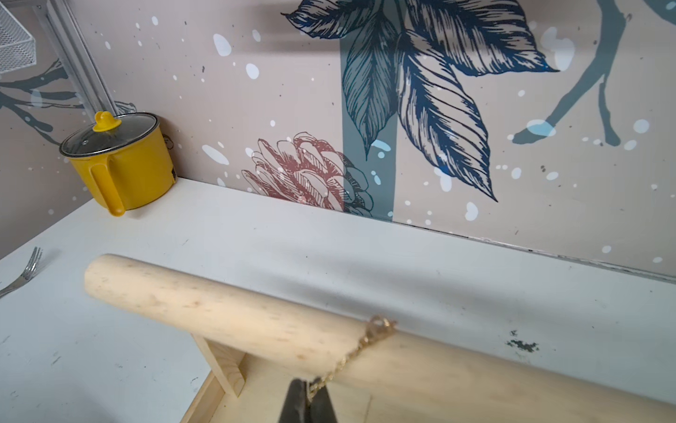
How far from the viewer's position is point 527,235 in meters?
0.476

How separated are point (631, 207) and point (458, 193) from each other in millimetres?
188

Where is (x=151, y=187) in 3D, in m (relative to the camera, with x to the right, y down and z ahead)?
(-0.359, -0.043, 0.572)

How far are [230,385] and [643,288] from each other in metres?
0.474

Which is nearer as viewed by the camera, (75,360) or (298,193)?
(75,360)

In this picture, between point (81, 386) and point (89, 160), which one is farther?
point (89, 160)

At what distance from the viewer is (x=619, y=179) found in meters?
0.403

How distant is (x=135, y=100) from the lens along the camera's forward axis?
2.039 ft

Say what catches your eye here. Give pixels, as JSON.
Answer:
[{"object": "thin gold chain necklace", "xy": [367, 341]}]

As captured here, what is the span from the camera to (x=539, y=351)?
34.7 centimetres

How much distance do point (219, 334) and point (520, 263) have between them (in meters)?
0.433

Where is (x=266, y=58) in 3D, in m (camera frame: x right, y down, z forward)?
(-0.112, -0.219, 0.478)

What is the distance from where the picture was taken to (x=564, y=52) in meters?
0.358

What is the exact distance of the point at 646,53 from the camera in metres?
0.337

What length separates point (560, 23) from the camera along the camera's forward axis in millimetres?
347

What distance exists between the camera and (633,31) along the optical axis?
1.089 ft

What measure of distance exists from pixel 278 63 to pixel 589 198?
0.448 m

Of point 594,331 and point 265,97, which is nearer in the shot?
point 594,331
